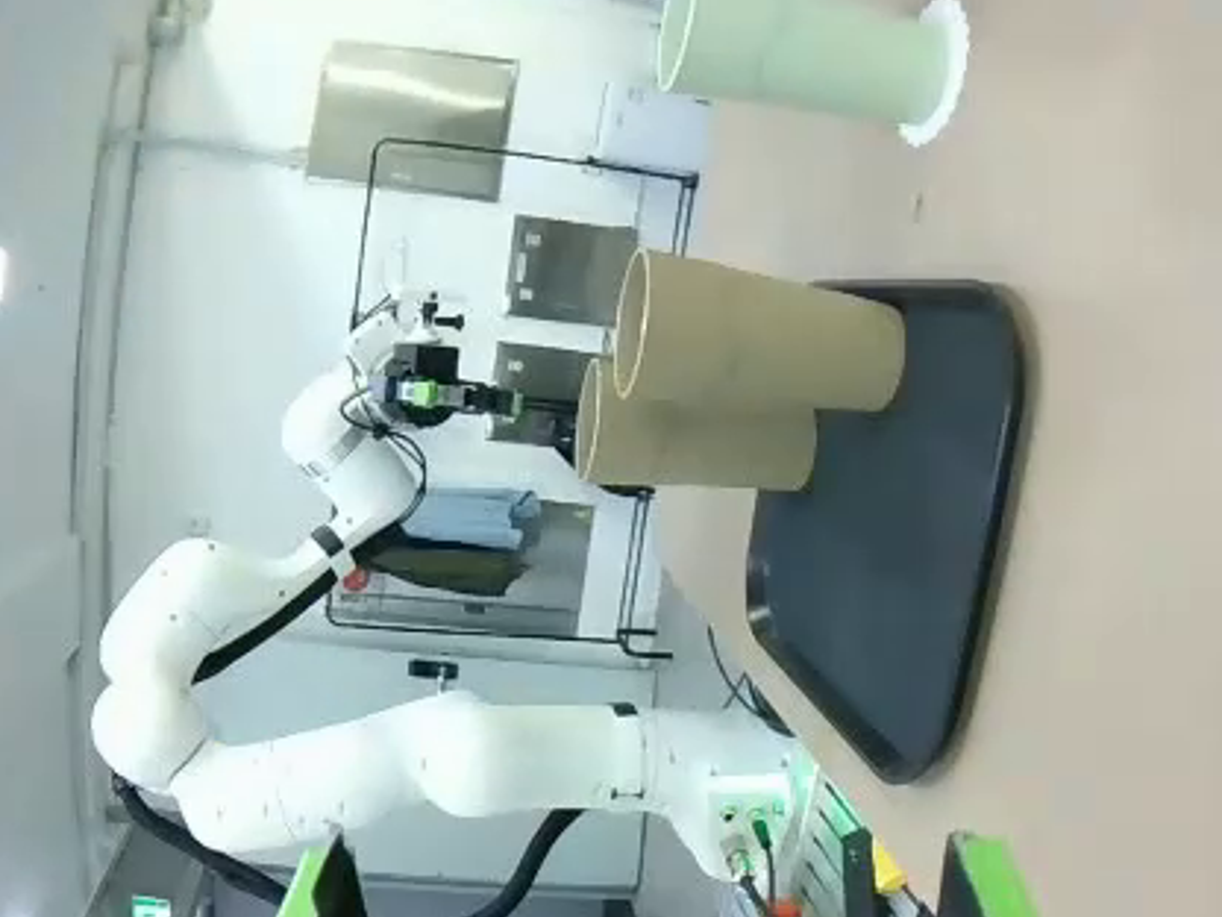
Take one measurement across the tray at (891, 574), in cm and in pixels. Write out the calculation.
Actual size ≈ 26.1 cm
Edge pixels: (839, 730), (931, 281)
Apparent size = √((931 − 839)² + (730 − 281)²) = 458 px
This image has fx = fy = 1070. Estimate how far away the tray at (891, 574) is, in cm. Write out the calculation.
Depth = focal length × actual size ÷ apparent size = 1070 × 26.1 ÷ 458 = 61.0 cm
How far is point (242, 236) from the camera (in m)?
3.954
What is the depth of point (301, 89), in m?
3.879
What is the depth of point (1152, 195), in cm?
37.4
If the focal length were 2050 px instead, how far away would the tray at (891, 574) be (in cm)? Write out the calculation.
Depth = focal length × actual size ÷ apparent size = 2050 × 26.1 ÷ 458 = 116.8 cm
